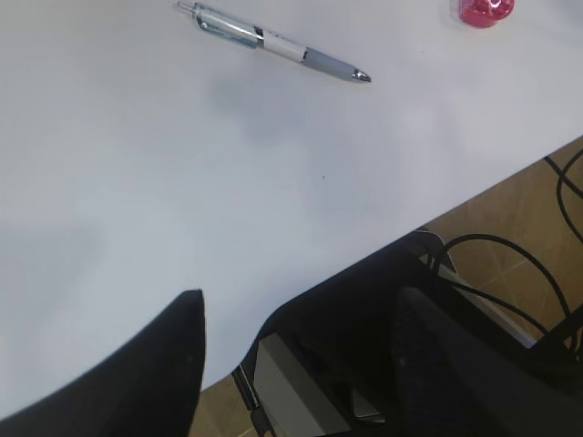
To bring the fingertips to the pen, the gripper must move 61 mm to the left, 80 mm up and 243 mm forward.
